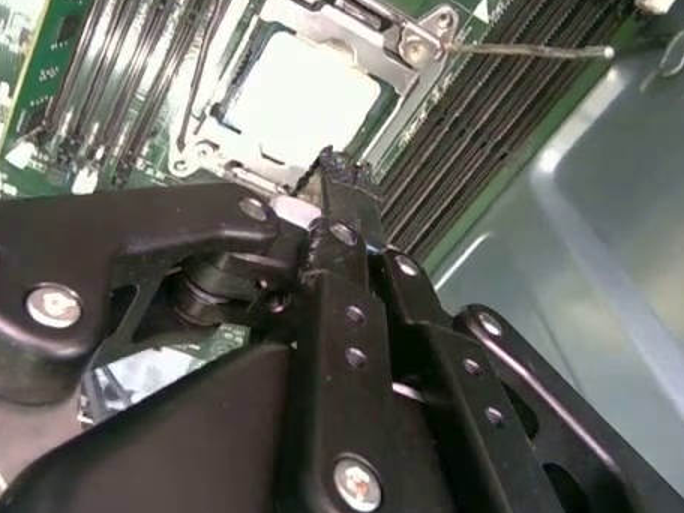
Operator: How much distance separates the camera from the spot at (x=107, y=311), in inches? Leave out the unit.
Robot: 2.9
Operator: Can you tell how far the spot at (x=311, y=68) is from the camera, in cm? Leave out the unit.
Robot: 19.9
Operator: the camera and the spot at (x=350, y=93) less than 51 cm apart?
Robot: Yep.
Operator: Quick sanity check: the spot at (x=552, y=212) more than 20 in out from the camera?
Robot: Nope.
